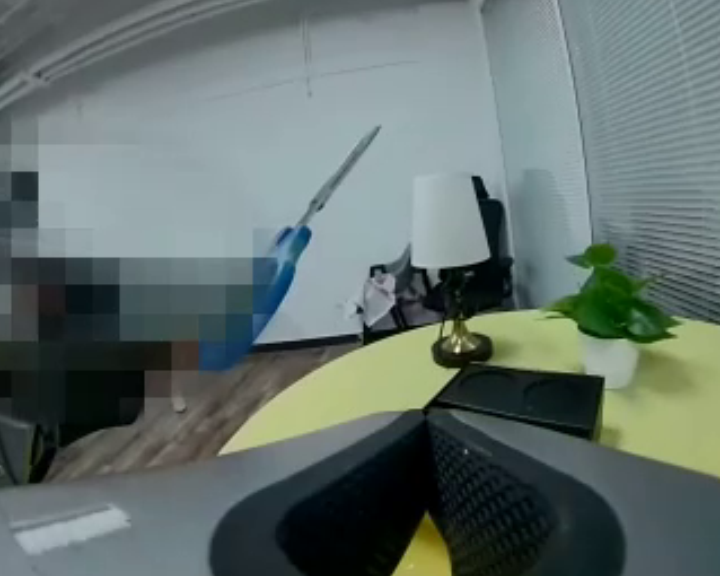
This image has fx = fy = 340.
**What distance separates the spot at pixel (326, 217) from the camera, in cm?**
262.8 cm

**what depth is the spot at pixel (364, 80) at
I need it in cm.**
233.4 cm

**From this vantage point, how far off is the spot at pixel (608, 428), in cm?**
38.8 cm

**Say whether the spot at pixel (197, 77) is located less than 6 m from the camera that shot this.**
yes

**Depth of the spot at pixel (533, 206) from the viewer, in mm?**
1709 mm

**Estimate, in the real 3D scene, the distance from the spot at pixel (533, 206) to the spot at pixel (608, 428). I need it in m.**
1.608 m

